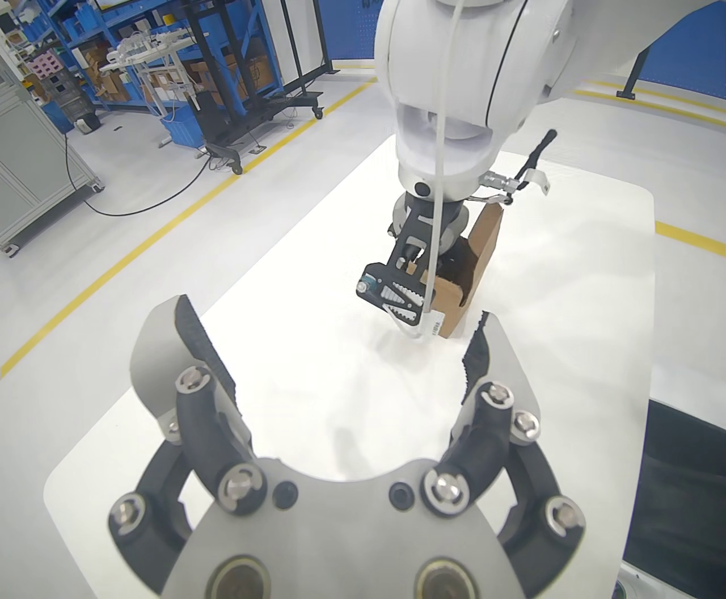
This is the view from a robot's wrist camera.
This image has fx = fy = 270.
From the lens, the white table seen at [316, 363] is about 381 millimeters away.
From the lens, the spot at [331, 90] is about 2769 millimeters away.
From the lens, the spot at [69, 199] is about 2365 millimeters away.
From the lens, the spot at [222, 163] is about 2161 millimeters away.
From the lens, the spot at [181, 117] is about 2314 millimeters away.
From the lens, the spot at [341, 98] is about 2583 millimeters away.
